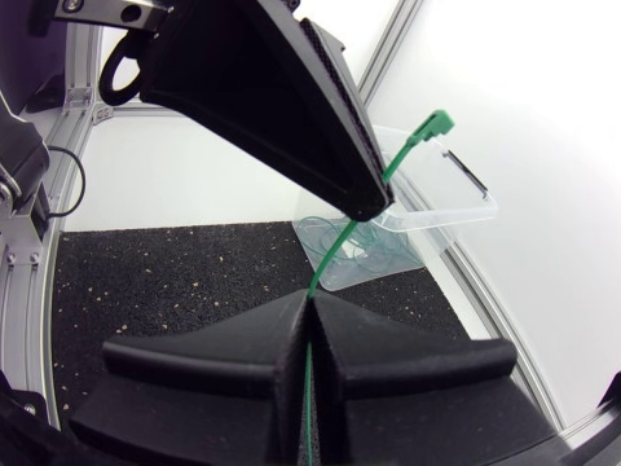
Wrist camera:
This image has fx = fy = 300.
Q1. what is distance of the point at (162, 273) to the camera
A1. 33.1 centimeters

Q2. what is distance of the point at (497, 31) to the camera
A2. 41.2 centimeters

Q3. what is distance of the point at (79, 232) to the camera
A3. 31.1 centimeters

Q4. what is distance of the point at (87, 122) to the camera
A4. 42.2 centimeters

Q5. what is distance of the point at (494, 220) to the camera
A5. 50.8 centimeters

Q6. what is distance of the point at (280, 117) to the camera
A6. 7.9 centimeters

